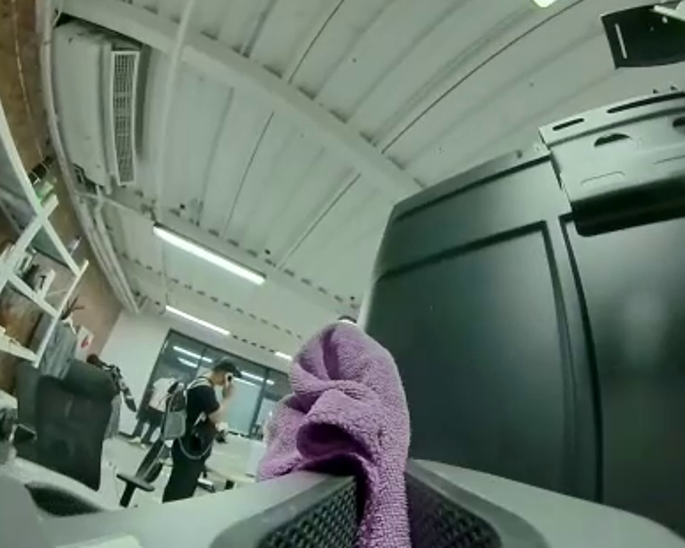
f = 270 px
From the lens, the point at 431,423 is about 19 cm away.
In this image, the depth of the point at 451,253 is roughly 31 cm.
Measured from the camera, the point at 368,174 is 167 cm away.
